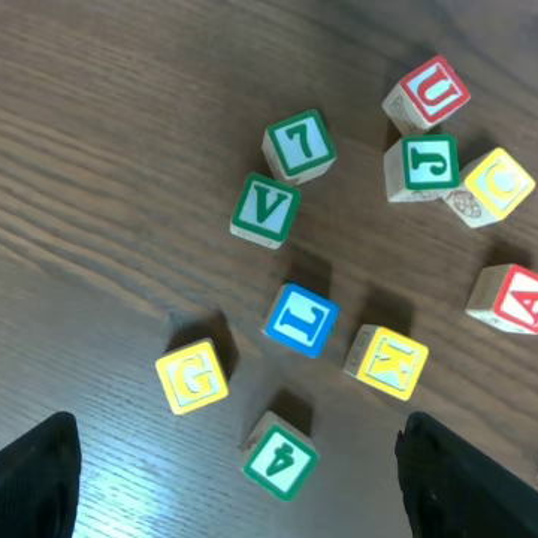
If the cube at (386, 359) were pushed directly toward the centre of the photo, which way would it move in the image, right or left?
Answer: Left.
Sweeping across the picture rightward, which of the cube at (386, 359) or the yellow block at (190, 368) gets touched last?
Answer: The cube.
